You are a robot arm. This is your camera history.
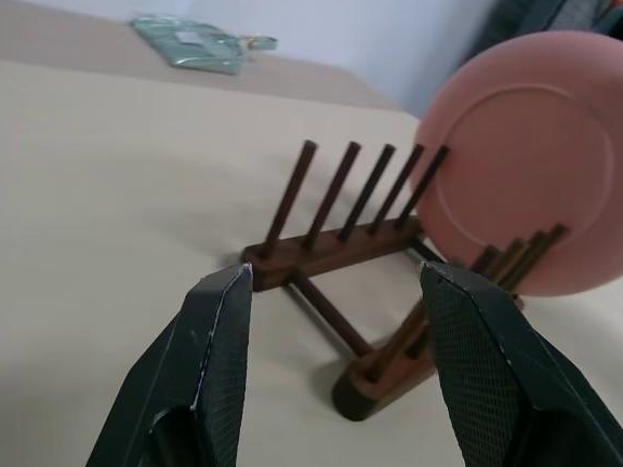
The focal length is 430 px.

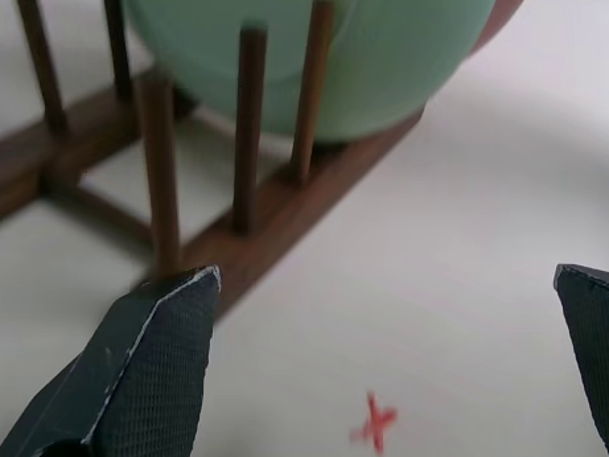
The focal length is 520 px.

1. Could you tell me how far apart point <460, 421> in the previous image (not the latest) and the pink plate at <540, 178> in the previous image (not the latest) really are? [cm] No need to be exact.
25 centimeters
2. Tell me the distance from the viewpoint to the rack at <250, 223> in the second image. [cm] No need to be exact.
19 centimeters
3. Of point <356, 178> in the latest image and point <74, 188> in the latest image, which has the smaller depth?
Point <74, 188> in the latest image
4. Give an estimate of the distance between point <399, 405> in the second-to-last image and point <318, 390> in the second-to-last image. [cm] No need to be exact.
5 centimeters
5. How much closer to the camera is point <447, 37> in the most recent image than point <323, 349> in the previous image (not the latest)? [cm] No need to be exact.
7 centimeters
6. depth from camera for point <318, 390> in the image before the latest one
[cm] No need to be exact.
21 centimeters
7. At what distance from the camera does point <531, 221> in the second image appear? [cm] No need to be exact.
25 centimeters
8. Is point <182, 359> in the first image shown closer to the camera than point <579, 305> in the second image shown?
Yes
